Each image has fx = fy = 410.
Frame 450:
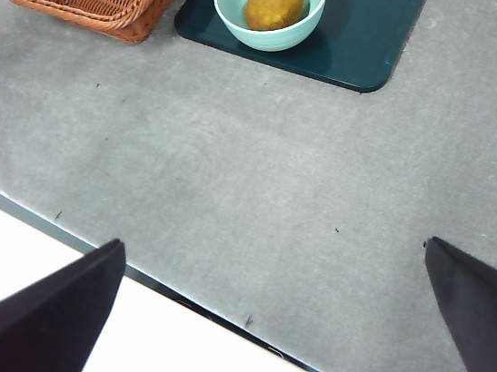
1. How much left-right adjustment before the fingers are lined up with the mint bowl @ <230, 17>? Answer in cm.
The lateral move that lines the hand up with the mint bowl @ <230, 17> is 4.9 cm left.
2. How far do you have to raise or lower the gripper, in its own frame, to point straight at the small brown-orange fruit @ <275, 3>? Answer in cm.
Looking through the wrist camera, the vertical separation between the gripper's forward line and the small brown-orange fruit @ <275, 3> is 6.2 cm up.
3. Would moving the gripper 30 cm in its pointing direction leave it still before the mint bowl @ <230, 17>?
Yes.
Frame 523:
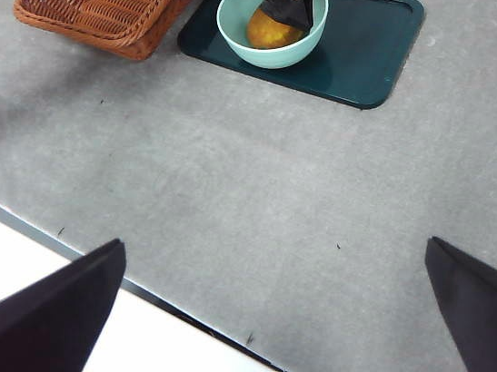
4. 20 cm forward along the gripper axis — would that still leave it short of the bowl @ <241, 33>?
Yes.
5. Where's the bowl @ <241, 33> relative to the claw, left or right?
The bowl @ <241, 33> lies to the gripper's left.
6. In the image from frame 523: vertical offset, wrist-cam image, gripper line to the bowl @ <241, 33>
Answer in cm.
In the wrist camera image, the vertical offset of the bowl @ <241, 33> from the gripper's pointing line is 3.1 cm up.
